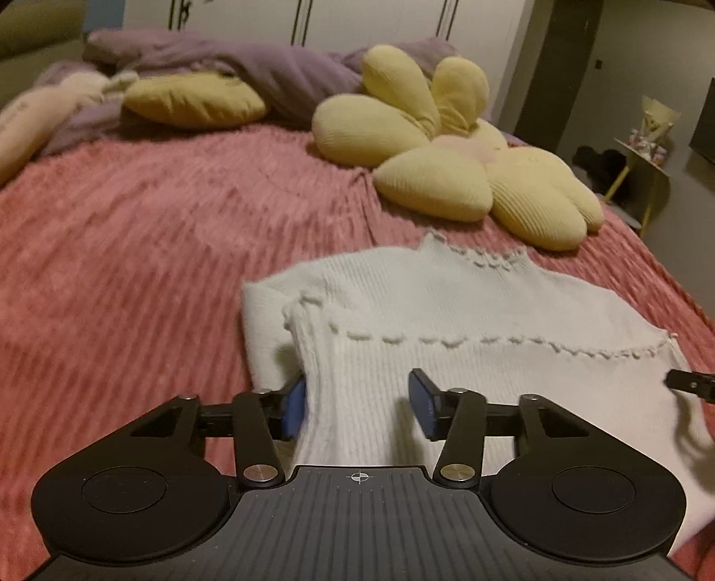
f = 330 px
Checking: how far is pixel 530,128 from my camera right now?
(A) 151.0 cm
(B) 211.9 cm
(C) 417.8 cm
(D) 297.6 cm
(D)
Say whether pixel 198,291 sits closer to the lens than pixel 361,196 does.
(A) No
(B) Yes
(B)
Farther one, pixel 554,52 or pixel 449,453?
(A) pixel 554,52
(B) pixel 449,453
(A)
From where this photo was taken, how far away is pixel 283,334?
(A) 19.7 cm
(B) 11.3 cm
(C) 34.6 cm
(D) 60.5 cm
(A)
